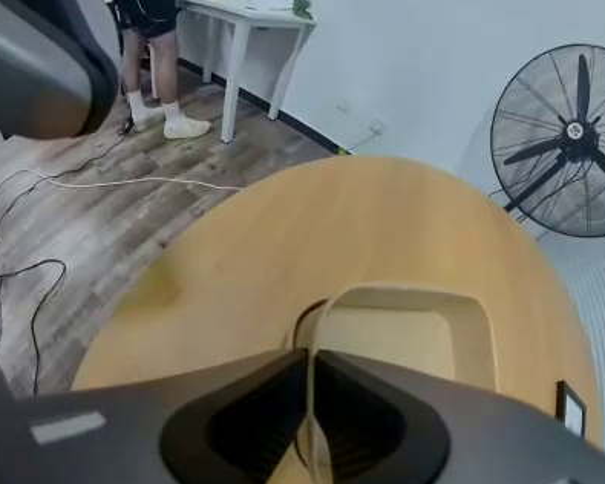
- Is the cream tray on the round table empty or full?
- The part of the tray that can be seen looks empty.
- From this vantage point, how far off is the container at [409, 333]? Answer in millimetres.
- In camera coordinates, the container at [409, 333] has a depth of 159 mm.
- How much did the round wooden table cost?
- I can't tell the table's price from the photo.
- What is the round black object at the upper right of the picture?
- An electric fan
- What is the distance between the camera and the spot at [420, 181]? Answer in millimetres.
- The depth of the spot at [420, 181] is 367 mm.
